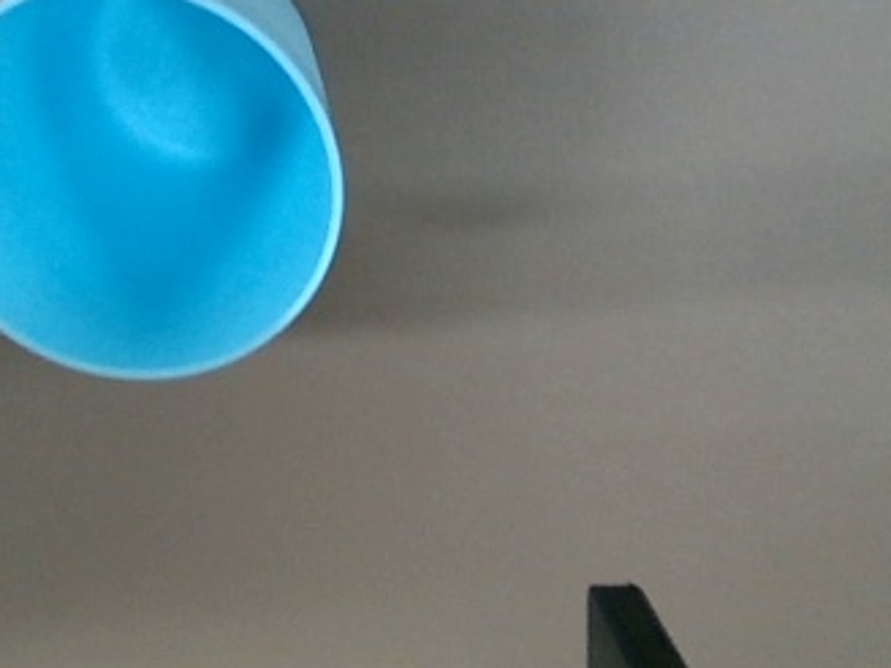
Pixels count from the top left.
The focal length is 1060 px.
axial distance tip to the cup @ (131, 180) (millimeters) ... 104
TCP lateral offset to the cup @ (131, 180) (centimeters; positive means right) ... -4.3
